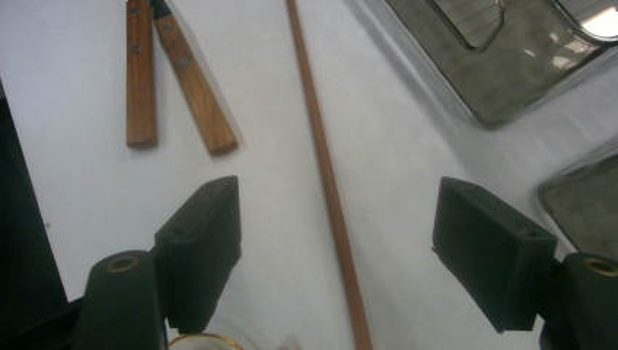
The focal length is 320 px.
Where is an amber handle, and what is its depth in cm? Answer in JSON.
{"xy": [217, 134], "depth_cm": 17.4}
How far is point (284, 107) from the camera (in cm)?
19.0
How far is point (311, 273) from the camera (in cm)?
16.3
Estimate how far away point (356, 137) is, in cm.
18.3
